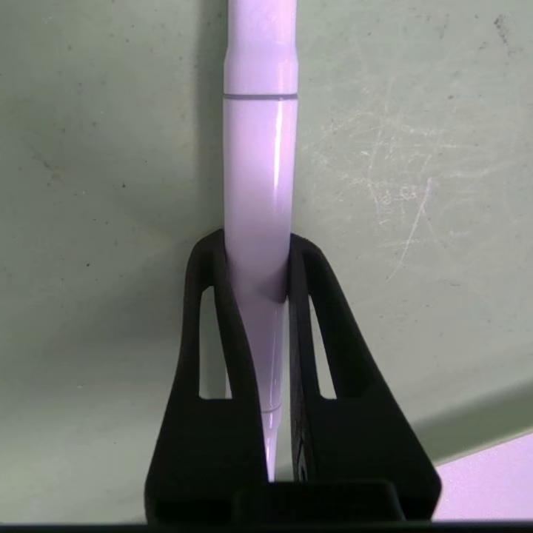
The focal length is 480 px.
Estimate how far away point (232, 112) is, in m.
0.094
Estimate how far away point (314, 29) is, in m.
0.096
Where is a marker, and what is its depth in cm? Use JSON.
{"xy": [260, 102], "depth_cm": 9.2}
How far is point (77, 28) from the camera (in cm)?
9.3
